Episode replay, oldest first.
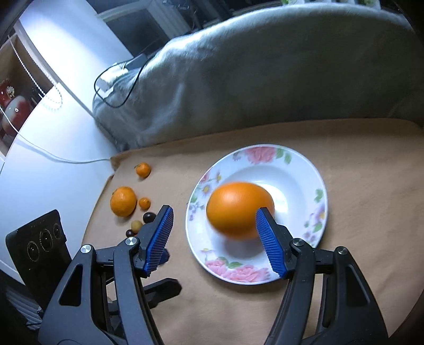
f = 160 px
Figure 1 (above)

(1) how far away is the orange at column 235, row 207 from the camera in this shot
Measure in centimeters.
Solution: 15
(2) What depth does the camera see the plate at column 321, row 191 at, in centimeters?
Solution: 14
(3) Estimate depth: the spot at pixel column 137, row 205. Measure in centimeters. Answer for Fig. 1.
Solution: 34
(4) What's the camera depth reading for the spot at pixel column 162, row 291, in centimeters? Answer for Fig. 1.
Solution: 9
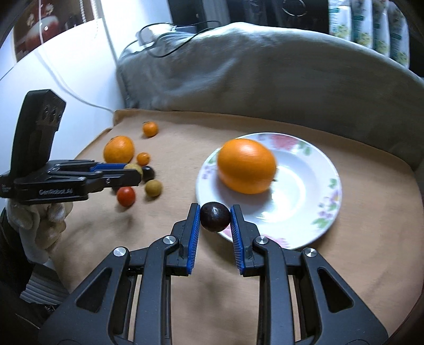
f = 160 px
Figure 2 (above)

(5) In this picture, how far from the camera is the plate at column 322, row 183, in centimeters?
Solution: 17
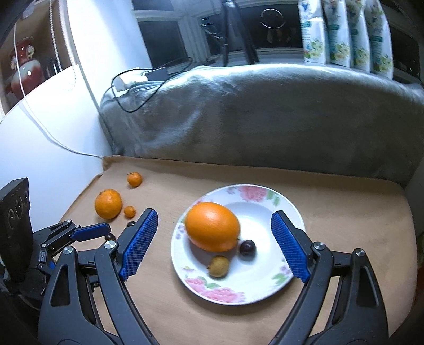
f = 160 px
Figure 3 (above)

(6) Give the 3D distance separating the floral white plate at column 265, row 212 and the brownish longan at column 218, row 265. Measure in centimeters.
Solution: 10
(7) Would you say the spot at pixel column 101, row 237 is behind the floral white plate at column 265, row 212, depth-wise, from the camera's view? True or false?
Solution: true
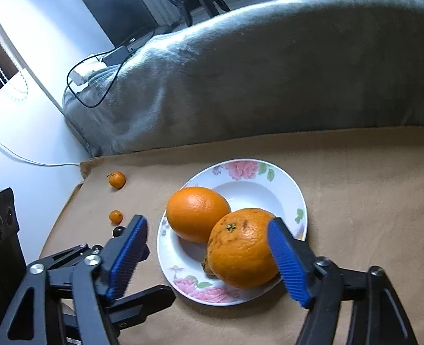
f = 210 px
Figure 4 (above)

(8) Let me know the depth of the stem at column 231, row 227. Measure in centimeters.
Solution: 17
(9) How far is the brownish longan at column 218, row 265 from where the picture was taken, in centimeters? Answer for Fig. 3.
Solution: 17
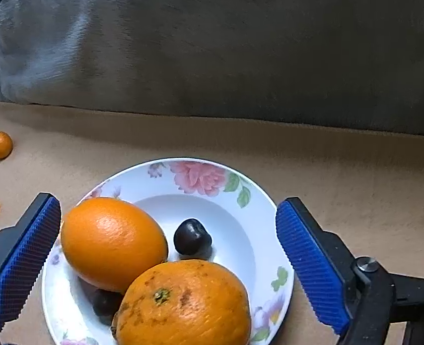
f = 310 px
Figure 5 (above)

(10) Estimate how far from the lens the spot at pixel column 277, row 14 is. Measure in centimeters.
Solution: 18
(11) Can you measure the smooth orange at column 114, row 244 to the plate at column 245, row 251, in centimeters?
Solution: 9
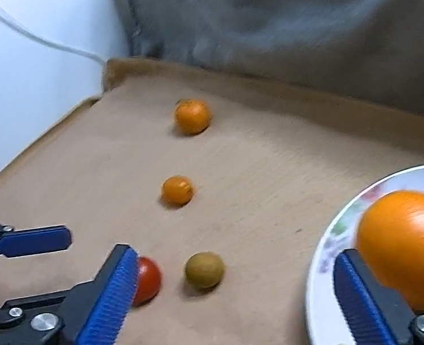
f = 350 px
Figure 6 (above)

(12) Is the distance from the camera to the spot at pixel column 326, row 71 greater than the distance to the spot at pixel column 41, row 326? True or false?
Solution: true
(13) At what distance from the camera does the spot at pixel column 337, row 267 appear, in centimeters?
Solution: 11
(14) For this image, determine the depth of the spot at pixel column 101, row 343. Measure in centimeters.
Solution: 8
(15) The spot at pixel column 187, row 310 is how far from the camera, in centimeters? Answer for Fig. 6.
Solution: 23
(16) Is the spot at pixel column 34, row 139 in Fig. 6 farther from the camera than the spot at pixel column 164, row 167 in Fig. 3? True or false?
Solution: true
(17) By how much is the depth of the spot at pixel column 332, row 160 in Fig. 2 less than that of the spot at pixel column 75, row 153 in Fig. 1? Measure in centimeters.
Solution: 16
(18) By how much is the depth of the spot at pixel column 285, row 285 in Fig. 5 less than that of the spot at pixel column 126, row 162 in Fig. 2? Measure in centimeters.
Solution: 13
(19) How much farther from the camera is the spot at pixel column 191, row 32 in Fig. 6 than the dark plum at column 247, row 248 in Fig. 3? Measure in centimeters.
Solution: 23
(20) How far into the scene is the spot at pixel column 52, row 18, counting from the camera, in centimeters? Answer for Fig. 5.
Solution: 23
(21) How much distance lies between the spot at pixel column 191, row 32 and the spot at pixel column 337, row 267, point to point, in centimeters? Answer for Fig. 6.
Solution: 38
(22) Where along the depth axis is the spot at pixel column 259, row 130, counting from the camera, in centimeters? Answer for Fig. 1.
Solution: 26
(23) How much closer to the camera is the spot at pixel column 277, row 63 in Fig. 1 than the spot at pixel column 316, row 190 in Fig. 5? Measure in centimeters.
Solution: 6
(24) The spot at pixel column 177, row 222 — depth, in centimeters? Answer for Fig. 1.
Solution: 26
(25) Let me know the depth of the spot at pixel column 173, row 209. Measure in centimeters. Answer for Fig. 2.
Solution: 22
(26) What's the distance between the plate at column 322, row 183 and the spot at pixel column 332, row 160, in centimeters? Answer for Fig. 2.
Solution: 7
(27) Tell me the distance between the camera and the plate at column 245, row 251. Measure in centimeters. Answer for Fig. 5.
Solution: 21
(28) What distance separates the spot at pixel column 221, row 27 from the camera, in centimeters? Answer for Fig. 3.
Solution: 24
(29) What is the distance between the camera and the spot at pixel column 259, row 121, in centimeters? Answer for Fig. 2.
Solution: 29
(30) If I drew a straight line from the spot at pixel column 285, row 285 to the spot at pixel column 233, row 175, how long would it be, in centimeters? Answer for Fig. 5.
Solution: 9
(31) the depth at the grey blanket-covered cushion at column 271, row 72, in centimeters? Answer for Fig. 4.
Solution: 21
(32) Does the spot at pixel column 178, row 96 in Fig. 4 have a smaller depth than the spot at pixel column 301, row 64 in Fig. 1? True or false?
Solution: false
